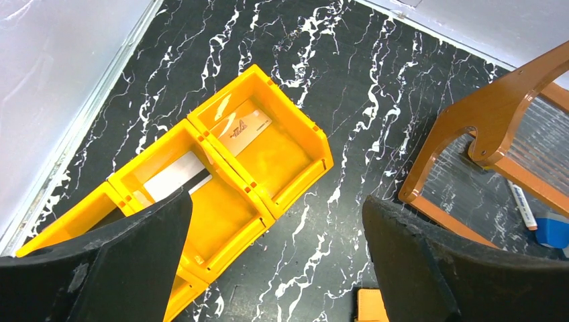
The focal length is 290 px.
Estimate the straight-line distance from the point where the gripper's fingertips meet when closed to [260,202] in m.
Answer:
0.225

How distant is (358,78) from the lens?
19.84 inches

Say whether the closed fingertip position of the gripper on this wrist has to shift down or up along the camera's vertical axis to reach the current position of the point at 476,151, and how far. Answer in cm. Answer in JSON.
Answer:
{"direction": "up", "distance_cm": 3.3}

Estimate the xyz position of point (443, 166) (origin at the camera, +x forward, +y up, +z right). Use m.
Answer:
(0.492, -0.004, 0.280)

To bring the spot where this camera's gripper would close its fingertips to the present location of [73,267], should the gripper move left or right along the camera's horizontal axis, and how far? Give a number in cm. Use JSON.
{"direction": "left", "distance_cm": 4.4}

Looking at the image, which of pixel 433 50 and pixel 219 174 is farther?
pixel 433 50

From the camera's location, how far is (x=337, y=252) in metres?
0.441

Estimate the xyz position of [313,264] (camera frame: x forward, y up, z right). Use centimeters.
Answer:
(43.3, -15.0, 5.0)

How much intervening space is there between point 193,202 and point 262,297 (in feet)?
0.557

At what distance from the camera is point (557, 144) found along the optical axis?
1.635ft

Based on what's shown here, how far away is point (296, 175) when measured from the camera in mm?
451

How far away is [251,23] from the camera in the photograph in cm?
49.8

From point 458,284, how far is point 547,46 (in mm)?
647

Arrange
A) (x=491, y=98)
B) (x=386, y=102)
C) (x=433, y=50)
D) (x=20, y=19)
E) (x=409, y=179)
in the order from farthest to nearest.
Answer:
1. (x=433, y=50)
2. (x=386, y=102)
3. (x=409, y=179)
4. (x=491, y=98)
5. (x=20, y=19)

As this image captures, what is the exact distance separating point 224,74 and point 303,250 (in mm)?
305

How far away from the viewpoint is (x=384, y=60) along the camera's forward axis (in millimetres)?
518

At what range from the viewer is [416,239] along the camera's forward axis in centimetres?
9.1

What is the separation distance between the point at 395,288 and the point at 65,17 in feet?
1.462

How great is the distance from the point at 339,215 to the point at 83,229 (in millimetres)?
357

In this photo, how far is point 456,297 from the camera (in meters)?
0.070

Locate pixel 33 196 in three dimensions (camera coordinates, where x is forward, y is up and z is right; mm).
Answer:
(399, -46, -343)

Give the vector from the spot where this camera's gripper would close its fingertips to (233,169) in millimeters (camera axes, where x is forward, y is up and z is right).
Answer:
(220, 11, -56)

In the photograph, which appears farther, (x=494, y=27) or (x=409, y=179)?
(x=494, y=27)

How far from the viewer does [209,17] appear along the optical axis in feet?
1.611

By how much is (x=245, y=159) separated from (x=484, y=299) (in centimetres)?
39.9

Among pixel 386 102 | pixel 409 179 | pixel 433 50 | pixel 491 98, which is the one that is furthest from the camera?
pixel 433 50

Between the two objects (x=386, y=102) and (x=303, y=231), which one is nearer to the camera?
(x=303, y=231)
